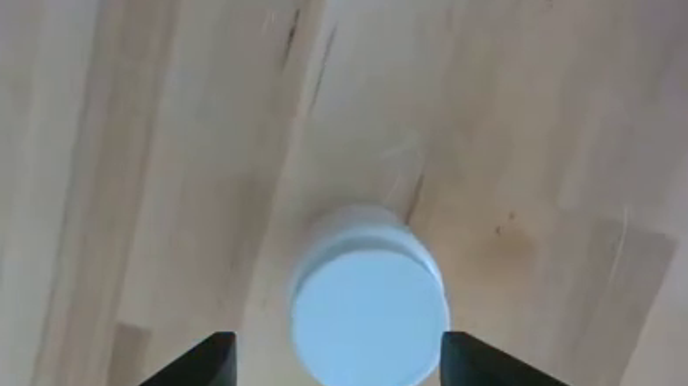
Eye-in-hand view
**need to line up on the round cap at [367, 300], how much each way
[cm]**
0.5 right / 0.5 up

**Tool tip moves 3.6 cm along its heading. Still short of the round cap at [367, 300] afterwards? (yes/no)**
no

